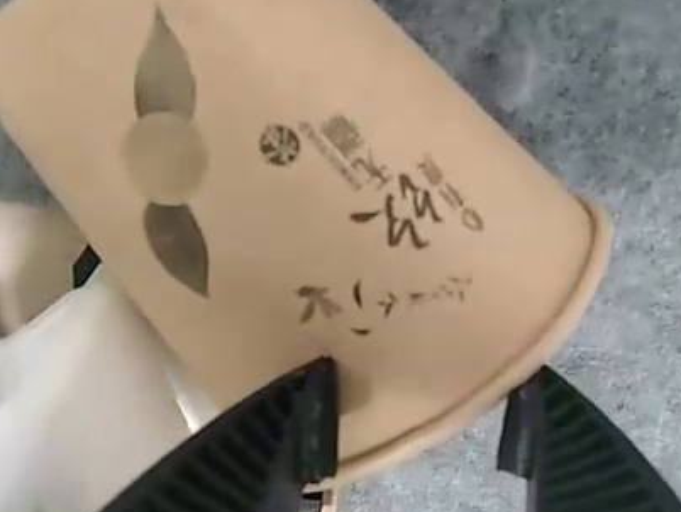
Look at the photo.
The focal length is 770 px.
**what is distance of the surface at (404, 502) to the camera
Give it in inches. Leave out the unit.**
8

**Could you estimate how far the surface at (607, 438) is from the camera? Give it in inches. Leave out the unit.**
4

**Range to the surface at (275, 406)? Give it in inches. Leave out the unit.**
5

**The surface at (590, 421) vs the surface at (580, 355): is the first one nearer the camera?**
Yep.

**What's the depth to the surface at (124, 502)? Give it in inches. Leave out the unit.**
4

